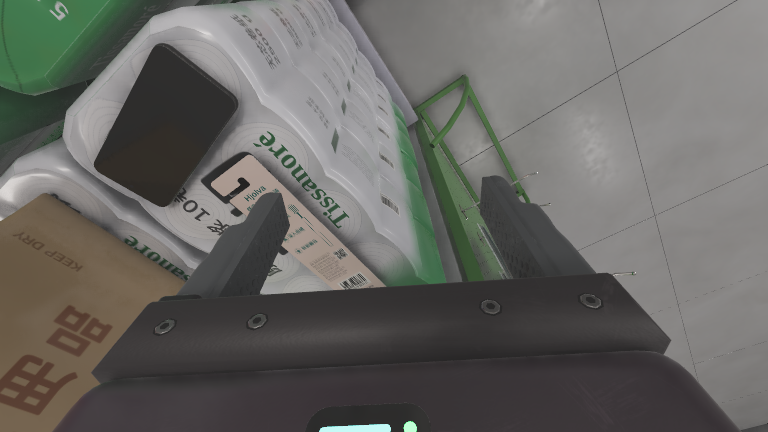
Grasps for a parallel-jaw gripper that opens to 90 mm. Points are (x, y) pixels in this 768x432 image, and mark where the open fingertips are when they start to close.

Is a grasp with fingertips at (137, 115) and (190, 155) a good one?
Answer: No

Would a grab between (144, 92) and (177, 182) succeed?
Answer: No

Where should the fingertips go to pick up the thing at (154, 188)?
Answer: [[115, 99], [212, 164]]

